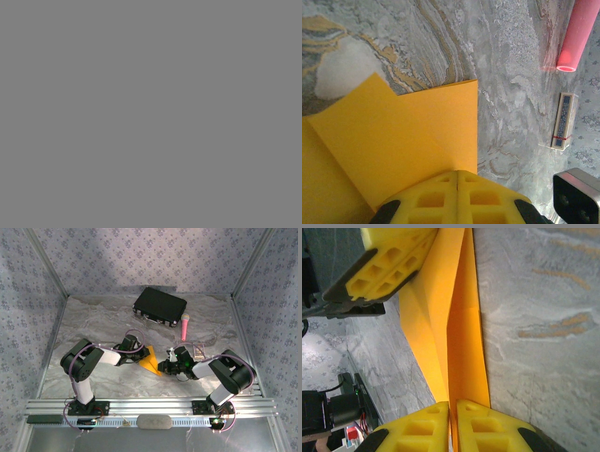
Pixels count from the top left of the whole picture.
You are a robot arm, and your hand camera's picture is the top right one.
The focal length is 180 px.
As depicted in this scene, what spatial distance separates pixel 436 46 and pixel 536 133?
180mm

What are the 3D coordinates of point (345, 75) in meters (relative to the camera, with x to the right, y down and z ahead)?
(-0.031, -0.010, 0.051)

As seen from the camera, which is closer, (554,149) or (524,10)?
(524,10)

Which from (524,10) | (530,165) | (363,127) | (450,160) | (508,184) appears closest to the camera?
(363,127)

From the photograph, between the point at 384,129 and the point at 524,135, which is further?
the point at 524,135

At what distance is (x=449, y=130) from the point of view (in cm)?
8.5

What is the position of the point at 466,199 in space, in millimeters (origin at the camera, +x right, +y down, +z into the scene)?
(5, 31, 64)

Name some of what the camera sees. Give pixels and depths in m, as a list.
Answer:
- paper (409,135): 0.068 m

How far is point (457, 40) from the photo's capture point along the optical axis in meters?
0.084

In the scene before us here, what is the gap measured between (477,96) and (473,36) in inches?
1.22

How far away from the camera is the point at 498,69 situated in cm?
11.9

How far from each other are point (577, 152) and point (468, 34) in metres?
0.647

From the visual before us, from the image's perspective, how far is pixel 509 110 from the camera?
0.466 ft

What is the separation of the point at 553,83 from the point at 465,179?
0.213 m

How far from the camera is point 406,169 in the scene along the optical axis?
69 mm

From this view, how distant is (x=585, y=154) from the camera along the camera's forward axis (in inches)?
22.28

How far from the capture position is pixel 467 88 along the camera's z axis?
3.65 inches

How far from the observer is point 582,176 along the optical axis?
147mm
